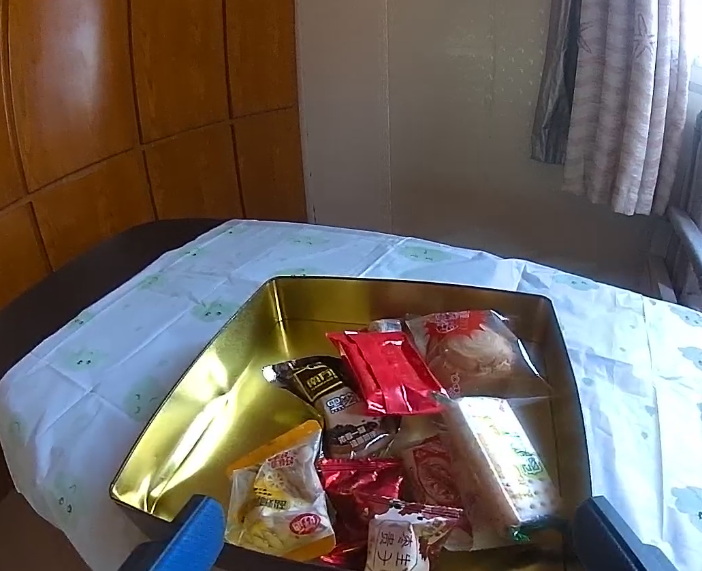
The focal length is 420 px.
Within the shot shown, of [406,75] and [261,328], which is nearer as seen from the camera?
[261,328]

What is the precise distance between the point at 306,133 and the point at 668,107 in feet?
4.573

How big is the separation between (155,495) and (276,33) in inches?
66.99

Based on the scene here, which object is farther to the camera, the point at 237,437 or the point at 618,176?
the point at 618,176

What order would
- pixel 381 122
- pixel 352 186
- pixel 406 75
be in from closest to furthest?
1. pixel 406 75
2. pixel 381 122
3. pixel 352 186

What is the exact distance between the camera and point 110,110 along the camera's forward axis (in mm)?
995

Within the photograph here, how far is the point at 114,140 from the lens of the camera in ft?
3.400

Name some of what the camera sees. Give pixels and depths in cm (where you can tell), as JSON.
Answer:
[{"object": "yellow packet", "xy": [279, 499], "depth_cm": 21.5}, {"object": "clear-wrapped pastry", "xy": [480, 348]}, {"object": "cracker pack", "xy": [509, 465], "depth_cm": 20.5}, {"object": "gold-lined tin", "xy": [196, 403], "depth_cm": 30.9}, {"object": "red packet", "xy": [391, 368], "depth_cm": 28.6}]

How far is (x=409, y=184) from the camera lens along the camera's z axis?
63.27 inches

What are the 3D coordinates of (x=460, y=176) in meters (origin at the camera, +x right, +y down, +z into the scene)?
(0.390, -0.416, 1.479)

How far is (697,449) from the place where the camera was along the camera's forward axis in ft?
0.790

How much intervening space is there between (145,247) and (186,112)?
717 mm

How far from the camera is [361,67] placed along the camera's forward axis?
1.497m

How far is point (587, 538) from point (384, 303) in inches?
13.27

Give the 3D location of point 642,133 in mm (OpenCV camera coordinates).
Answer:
(714, -437, 836)

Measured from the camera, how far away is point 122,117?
40.89 inches

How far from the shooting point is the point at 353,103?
5.208 feet

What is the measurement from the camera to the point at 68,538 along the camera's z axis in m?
0.227
